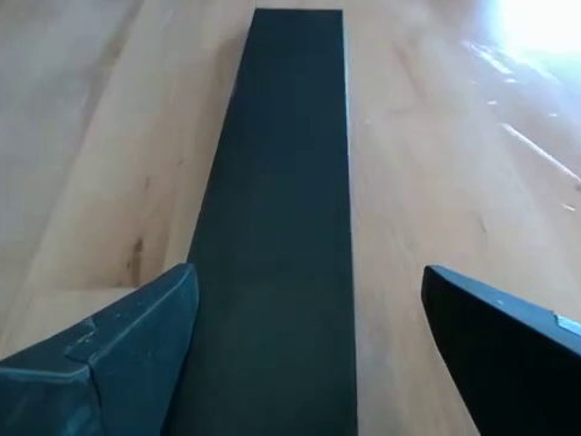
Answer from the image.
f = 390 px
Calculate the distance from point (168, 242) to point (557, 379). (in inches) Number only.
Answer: 3.9
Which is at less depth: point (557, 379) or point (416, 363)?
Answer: point (557, 379)
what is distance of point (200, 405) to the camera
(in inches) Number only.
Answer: 3.4
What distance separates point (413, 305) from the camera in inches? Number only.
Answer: 4.3
